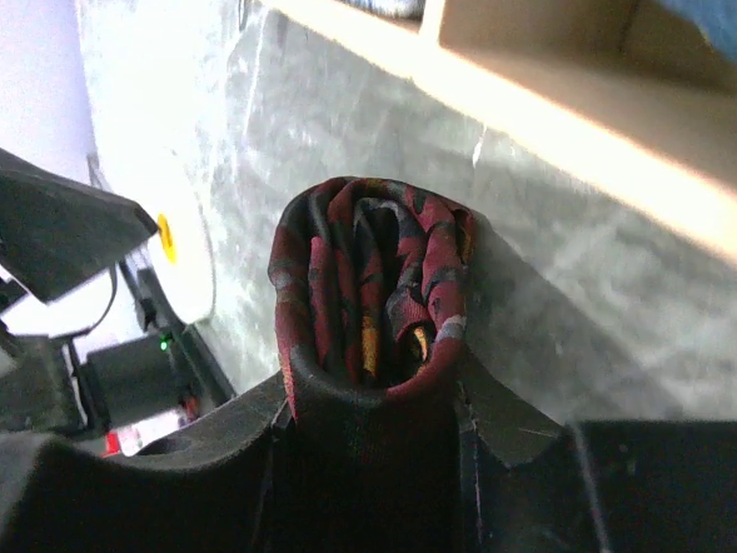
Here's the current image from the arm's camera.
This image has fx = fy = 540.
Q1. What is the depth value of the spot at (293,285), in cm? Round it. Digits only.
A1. 12

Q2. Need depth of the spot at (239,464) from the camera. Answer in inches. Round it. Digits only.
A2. 3

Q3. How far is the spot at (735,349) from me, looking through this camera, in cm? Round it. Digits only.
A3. 10

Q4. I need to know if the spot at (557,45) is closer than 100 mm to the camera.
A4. Yes.

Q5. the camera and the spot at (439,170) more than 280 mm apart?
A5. No.

